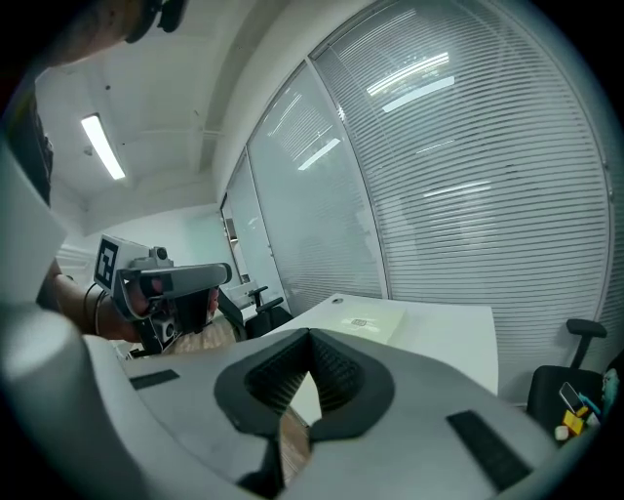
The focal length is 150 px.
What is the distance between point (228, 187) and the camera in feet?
6.60

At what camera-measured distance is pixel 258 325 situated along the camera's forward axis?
1173 mm

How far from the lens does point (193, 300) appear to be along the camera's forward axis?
0.14 m

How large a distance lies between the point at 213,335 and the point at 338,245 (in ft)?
8.80

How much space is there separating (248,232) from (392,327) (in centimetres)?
183.8

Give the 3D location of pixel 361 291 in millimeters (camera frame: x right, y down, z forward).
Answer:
(273, 226, 807)

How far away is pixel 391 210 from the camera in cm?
57.8

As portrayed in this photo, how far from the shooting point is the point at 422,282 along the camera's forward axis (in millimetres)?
551

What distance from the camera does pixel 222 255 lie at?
2.84 metres

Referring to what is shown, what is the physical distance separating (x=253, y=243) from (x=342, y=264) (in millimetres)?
1312

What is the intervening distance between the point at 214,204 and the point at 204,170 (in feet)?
2.85

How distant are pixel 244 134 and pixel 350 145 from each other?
1344 millimetres

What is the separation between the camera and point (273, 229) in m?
1.31

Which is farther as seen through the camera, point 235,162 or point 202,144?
point 202,144

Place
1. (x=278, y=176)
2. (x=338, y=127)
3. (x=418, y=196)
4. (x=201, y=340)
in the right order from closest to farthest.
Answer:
(x=418, y=196), (x=338, y=127), (x=278, y=176), (x=201, y=340)

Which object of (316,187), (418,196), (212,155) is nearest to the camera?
(418,196)

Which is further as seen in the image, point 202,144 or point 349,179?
point 202,144

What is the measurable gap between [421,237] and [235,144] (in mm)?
2104

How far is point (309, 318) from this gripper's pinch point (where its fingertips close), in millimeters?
642

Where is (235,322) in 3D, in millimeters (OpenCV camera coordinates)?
(-640, 580, 1060)

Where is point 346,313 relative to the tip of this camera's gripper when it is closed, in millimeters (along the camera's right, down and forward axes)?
(160, 234, 538)

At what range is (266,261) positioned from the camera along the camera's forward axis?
1.60m

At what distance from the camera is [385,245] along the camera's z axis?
2.105 feet

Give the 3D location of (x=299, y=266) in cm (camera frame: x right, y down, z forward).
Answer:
(-11.1, 11.4, 117.6)

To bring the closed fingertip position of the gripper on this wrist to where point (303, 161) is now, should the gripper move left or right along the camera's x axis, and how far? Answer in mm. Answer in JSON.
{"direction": "left", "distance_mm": 55}

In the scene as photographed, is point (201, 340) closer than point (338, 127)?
No

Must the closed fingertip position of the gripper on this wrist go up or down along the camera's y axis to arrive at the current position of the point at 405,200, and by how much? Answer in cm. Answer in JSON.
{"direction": "up", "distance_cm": 26.0}
